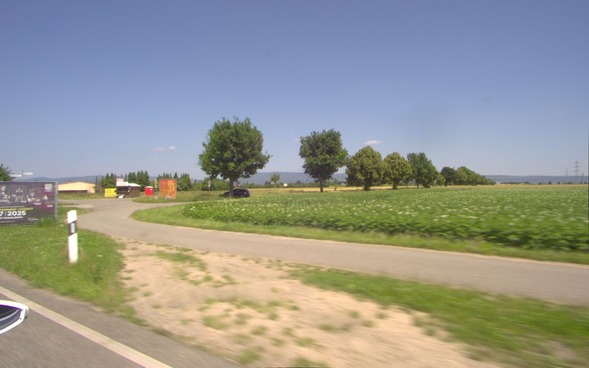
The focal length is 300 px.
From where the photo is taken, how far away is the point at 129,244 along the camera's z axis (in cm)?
901

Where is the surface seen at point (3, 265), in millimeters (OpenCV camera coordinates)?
(-5856, 1460, 6048)

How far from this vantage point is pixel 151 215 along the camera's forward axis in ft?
63.5

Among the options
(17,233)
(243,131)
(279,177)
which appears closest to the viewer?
(17,233)

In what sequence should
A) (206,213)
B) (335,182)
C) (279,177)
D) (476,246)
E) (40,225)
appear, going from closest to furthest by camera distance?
1. (476,246)
2. (40,225)
3. (206,213)
4. (279,177)
5. (335,182)

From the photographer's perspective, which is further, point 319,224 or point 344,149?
point 344,149

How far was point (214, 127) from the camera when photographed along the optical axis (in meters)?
46.2

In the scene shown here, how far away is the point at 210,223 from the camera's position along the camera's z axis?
13.7m

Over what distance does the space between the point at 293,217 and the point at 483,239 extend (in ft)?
22.4

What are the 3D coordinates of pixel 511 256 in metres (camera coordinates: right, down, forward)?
(5.02, 1.49, 6.98)

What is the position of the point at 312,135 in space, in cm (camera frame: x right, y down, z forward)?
(375, -1084, 6279)

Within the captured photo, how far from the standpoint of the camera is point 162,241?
30.6ft

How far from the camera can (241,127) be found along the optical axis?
40554 mm

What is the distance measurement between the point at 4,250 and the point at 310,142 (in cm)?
5485

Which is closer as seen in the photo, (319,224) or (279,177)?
(319,224)

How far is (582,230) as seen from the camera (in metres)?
7.57

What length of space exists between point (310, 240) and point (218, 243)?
2809mm

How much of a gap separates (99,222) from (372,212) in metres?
13.6

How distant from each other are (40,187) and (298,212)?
11306mm

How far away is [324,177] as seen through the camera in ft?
202

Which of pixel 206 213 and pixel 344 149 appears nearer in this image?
pixel 206 213

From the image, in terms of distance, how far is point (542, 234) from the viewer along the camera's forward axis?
27.3ft

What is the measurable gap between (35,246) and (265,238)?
242 inches
